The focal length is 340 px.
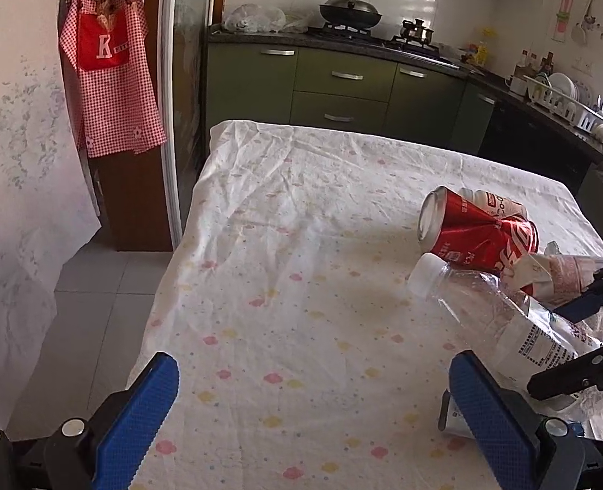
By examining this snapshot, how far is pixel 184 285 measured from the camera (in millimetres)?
235

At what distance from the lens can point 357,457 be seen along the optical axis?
0.505 feet

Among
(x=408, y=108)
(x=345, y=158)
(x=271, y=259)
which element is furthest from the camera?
(x=408, y=108)

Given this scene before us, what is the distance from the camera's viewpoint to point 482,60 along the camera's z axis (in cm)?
170.1

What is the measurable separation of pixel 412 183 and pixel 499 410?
0.374 meters

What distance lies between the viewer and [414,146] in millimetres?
451

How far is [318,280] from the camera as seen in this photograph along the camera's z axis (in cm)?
25.6

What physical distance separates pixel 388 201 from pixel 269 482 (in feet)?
0.994

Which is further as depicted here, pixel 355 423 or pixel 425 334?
pixel 425 334

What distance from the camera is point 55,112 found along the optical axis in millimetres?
662

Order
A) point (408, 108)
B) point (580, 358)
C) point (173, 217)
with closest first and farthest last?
1. point (580, 358)
2. point (173, 217)
3. point (408, 108)

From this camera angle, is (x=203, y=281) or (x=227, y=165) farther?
(x=227, y=165)

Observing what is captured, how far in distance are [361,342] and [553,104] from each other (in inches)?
63.18

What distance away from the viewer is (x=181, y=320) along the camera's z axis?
0.211 meters

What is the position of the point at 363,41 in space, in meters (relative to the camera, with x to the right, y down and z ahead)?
(0.297, -1.008, 1.416)

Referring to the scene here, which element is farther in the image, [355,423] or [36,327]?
[36,327]

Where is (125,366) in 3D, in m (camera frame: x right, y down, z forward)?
(-0.515, 0.345, 0.829)

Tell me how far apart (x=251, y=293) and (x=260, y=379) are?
0.226ft

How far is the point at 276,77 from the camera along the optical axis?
1.379m

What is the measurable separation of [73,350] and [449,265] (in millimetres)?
1054

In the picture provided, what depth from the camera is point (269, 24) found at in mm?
1449

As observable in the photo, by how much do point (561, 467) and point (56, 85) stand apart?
3.397 ft

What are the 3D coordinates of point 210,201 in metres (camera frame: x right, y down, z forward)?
(-0.089, -0.043, 0.319)
